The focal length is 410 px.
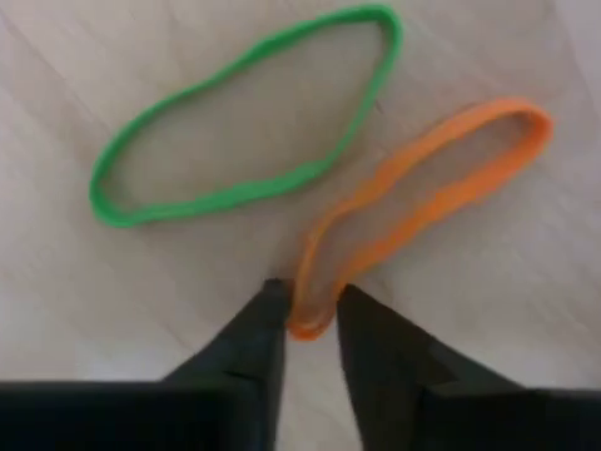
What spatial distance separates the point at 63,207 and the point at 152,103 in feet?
0.108

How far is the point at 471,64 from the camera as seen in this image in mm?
88

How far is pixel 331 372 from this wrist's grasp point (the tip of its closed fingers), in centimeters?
2.3

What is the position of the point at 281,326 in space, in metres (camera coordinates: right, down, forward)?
(-0.004, 0.019, 0.078)

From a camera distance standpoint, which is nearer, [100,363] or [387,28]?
[387,28]

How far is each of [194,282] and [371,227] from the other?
0.150 feet

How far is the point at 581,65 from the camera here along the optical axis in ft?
0.294

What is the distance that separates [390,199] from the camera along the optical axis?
9.7 centimetres

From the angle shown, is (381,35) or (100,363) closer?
(381,35)

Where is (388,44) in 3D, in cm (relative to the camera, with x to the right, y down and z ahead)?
(1.8, -3.7, 8.5)

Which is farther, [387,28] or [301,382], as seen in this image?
[301,382]

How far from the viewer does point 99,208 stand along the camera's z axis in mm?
89

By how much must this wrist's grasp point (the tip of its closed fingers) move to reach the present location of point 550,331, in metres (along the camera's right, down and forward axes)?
(0.064, 0.010, 0.004)

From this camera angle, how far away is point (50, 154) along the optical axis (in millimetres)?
87

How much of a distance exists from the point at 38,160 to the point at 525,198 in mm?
113

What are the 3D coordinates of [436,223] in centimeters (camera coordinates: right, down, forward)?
(3.3, 0.0, 10.0)

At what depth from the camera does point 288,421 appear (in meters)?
0.119

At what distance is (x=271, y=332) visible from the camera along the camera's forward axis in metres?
0.073

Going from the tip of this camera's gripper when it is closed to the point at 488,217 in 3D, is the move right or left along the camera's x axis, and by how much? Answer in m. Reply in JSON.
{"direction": "right", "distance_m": 0.041}

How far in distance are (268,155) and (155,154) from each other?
25 mm

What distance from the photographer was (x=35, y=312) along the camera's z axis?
0.322 feet

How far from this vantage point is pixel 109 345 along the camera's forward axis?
4.06 inches

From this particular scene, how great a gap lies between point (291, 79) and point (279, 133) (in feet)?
0.037

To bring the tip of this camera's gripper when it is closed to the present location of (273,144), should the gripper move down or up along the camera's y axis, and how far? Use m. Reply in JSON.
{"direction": "up", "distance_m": 0.037}

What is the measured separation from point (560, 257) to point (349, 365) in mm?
60
